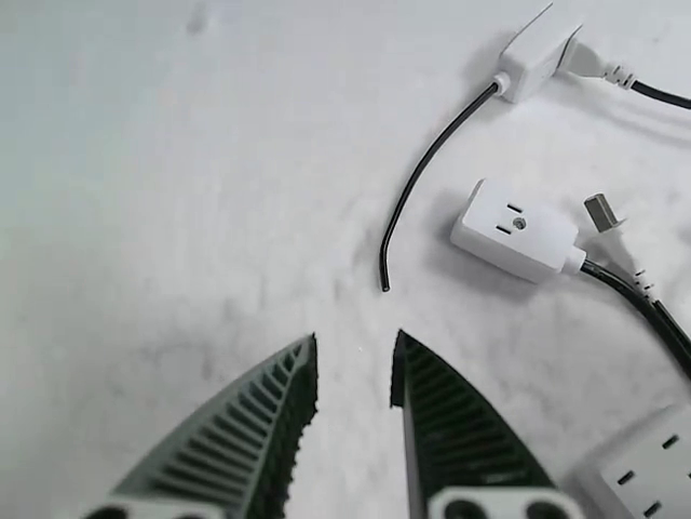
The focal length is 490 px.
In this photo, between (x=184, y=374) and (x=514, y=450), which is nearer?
(x=514, y=450)

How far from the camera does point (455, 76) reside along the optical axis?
0.279 meters

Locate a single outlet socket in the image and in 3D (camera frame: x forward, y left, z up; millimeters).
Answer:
(517, 229), at (215, -76, 13)

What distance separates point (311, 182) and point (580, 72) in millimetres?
157

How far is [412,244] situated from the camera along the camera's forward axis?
0.780ft

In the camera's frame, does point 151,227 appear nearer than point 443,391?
No

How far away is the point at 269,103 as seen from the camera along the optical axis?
28.1cm

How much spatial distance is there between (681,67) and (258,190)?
0.244m

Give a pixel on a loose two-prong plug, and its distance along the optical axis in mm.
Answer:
(601, 212), 217 mm

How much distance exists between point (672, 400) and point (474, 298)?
89 mm

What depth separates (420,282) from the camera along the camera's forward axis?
230 millimetres

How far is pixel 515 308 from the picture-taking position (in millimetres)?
221

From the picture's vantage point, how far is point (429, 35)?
0.964 feet

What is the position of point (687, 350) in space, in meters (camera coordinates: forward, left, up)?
(0.204, -0.143, -0.038)

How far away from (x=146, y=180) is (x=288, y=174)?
78mm

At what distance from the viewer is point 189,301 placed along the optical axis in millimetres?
234

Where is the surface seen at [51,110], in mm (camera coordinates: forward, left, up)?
(291, 175, 89)

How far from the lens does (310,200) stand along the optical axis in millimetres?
252

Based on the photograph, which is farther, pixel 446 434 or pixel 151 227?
pixel 151 227
